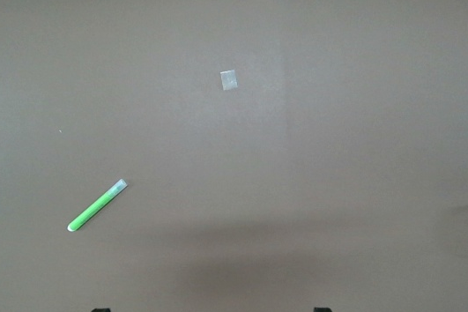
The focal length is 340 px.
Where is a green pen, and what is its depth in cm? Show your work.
Pixel: (103, 200)
Edges: (69, 230), (125, 181)
Apparent span = √((125 − 69)² + (230 − 181)²) = 74 px
Physical span ≈ 13.3 cm
Distance = focal length × physical span / apparent span = 340 × 13.3 / 74 = 61.1 cm
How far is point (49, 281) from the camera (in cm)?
62.0
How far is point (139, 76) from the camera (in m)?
0.571
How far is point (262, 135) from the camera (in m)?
0.576
